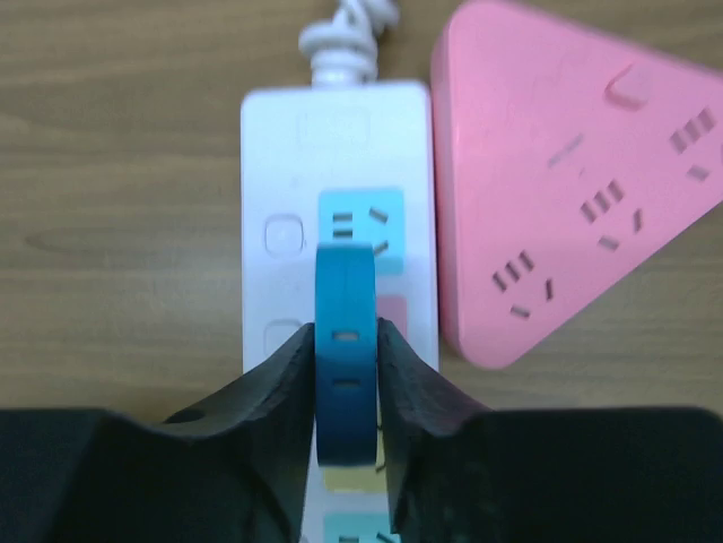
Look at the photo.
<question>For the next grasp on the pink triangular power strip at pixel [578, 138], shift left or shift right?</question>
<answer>right</answer>
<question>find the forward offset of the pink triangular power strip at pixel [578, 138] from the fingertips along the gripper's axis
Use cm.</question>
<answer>approximately 6.1 centimetres</answer>
